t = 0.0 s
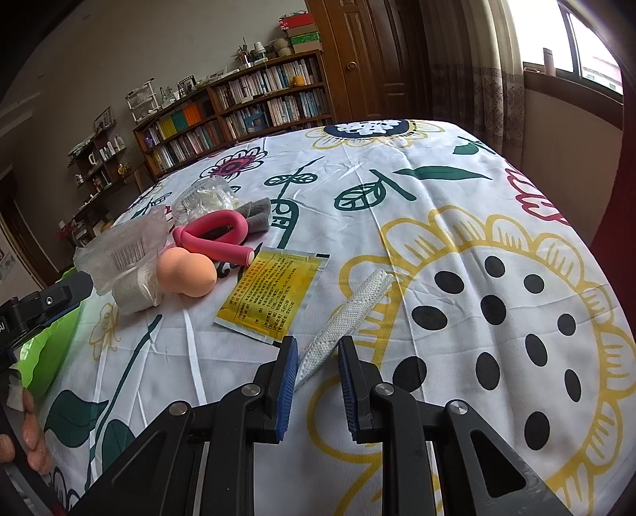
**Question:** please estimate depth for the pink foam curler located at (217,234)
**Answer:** roughly 19.9 cm

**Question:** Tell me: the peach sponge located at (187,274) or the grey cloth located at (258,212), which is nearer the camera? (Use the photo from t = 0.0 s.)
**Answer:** the peach sponge

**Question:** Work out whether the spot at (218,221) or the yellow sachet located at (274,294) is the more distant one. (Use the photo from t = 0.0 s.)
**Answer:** the spot at (218,221)

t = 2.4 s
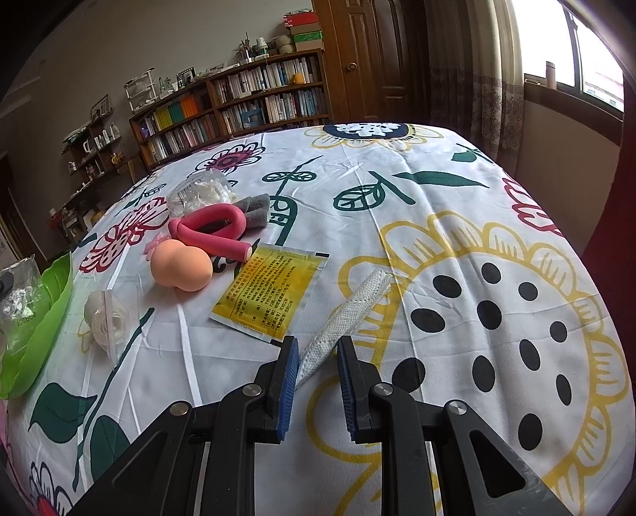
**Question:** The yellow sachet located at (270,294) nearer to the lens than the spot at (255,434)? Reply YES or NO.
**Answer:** NO

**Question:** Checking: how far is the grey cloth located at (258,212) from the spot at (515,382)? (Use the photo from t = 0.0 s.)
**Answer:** roughly 22.9 cm

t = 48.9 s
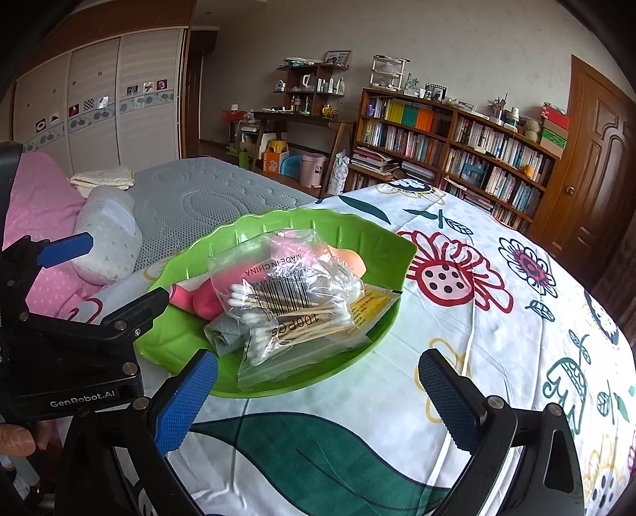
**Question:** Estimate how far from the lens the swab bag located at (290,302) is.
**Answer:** roughly 15.4 cm

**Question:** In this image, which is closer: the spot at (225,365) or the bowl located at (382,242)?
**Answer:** the spot at (225,365)

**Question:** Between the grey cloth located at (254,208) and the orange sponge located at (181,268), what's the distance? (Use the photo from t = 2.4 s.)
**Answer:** roughly 8.7 cm

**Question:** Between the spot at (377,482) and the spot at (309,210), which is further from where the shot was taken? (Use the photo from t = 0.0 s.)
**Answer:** the spot at (309,210)

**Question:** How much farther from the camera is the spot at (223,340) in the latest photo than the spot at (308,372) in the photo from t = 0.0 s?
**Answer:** 3.7 cm

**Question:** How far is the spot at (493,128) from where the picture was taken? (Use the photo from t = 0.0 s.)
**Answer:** roughly 90.9 cm

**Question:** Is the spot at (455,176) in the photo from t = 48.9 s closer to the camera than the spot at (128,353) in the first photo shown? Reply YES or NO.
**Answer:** NO

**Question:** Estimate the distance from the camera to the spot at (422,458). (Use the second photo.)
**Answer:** roughly 4.5 cm

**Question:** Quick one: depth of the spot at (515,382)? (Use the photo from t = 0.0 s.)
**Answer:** roughly 8.8 cm

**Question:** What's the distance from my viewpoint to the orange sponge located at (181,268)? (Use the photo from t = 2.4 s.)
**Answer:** roughly 15.5 cm

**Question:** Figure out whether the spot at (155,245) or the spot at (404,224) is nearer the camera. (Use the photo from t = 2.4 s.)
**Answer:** the spot at (404,224)

